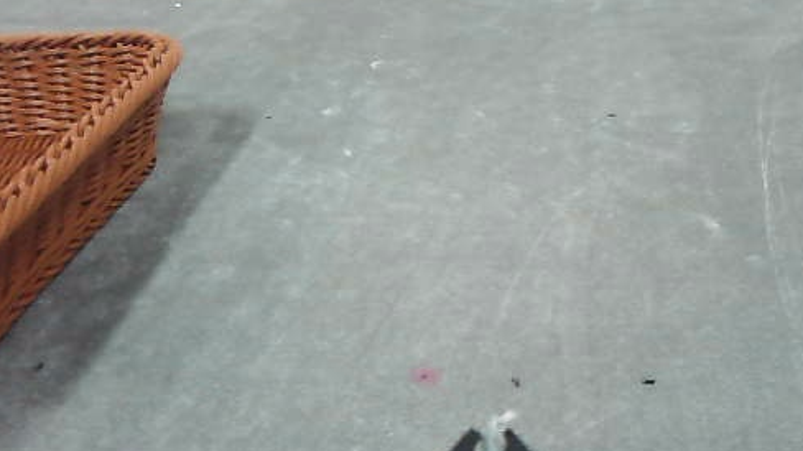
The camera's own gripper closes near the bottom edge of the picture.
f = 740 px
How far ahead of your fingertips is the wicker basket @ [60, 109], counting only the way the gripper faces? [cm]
It's 33.7 centimetres.

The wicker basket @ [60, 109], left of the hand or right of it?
My answer: left.

